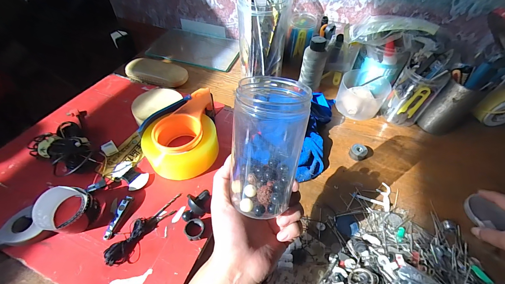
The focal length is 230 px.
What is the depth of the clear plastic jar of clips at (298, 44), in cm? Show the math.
Edge pixels: (306, 13), (294, 68)
Real size across the line of sight ≈ 14.6 cm
Apparent size = √((306 − 294)² + (68 − 13)²) = 56 px
Depth = focal length × real size ÷ apparent size = 230 × 14.6 ÷ 56 = 60.0 cm
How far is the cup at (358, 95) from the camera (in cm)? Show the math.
Edge pixels: (337, 92), (390, 92)
Real size across the line of sight ≈ 11.6 cm
Apparent size = 390 − 337 = 53 px
Depth = focal length × real size ÷ apparent size = 230 × 11.6 ÷ 53 = 50.3 cm
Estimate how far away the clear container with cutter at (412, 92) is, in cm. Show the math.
Edge pixels: (450, 49), (402, 125)
Real size across the line of sight ≈ 17.8 cm
Apparent size = √((450 − 402)² + (125 − 49)²) = 90 px
Depth = focal length × real size ÷ apparent size = 230 × 17.8 ÷ 90 = 45.5 cm
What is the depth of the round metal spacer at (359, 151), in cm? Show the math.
Edge pixels: (349, 152), (368, 152)
Real size across the line of sight ≈ 3.6 cm
Apparent size = 368 − 349 = 19 px
Depth = focal length × real size ÷ apparent size = 230 × 3.6 ÷ 19 = 43.6 cm
